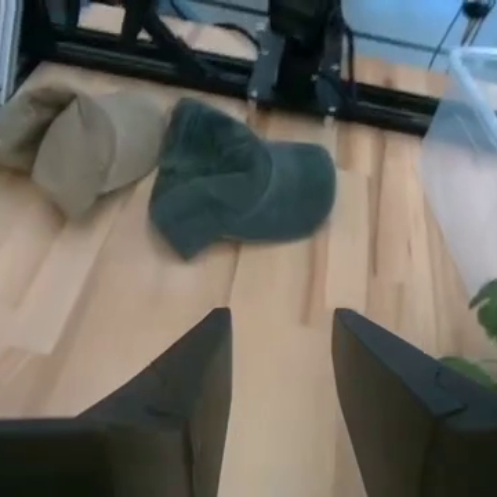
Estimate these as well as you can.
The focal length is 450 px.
After a horizontal flip of the picture, which one should I tell a viewer is the leftmost, the dark green hat @ (x=245, y=187) or the beige hat @ (x=73, y=137)? the dark green hat
Should someone behind the camera, looking the same way, grab the beige hat @ (x=73, y=137) with their right or left hand if they want to reach across their body? right
